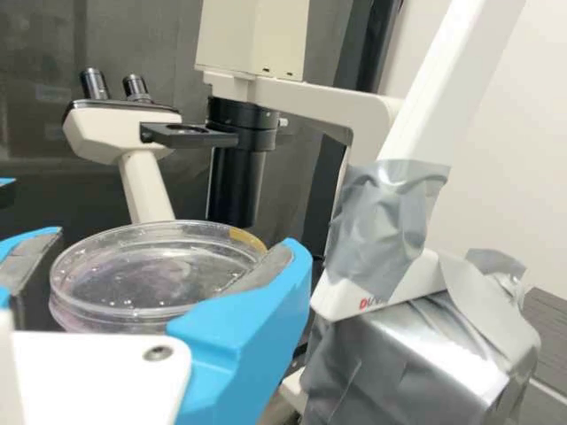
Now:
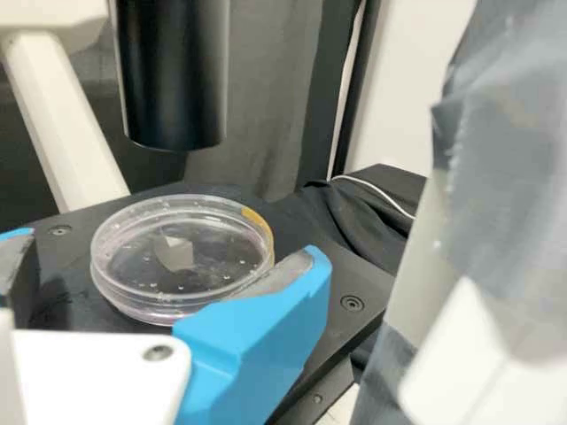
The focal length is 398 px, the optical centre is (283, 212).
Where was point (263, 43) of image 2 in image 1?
[278, 147]
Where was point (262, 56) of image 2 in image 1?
[277, 156]
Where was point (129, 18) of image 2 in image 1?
[221, 172]
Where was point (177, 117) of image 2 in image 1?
[235, 213]
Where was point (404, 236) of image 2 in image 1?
hidden
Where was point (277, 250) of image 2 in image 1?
hidden
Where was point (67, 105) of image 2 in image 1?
[157, 195]
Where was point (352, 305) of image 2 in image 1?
hidden
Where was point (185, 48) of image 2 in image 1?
[243, 185]
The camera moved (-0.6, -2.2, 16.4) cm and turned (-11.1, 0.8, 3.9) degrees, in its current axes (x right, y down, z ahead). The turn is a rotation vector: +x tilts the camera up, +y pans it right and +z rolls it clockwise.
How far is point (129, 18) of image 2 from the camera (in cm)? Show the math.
In image 1: (221, 172)
Lens distortion: small
With the camera's turn undone = (221, 172) rotated by (11.1, -0.8, -3.9) degrees = (207, 96)
Shift in x = 207 - 129 = 78 px
Pixels from centre = 207 - 283 = -76 px
Depth = (focal length * move right - pixels from centre * move ahead) / shift = (398 * (-0.6) - (-76) * 16.4) / 78 = (-238.8 - (-1246.4)) / 78 = 1007.6 / 78 = 12.9 cm
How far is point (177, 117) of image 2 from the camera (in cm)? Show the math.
In image 1: (235, 213)
Lens distortion: small
With the camera's turn undone = (235, 213) rotated by (11.1, -0.8, -3.9) degrees = (226, 139)
Shift in x = 226 - 177 = 49 px
Pixels from centre = 226 - 283 = -57 px
Depth = (focal length * move right - pixels from centre * move ahead) / shift = (398 * (-0.6) - (-57) * 16.4) / 49 = (-238.8 - (-934.8)) / 49 = 696 / 49 = 14.2 cm
